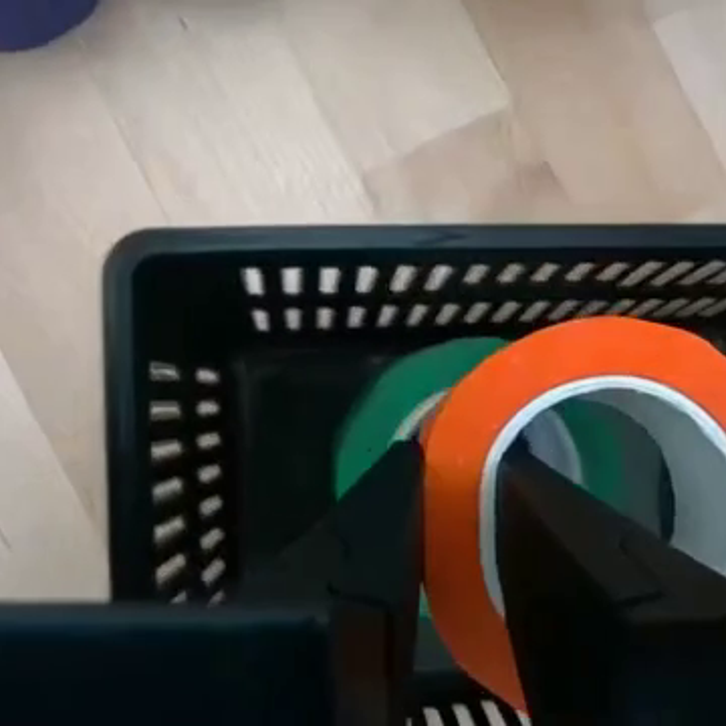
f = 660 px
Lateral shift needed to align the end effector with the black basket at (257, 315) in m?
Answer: left: 0.041 m
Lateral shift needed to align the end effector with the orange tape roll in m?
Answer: right: 0.028 m
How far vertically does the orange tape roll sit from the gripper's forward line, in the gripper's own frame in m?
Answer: up: 0.019 m
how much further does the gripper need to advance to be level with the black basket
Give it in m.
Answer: roughly 0.037 m
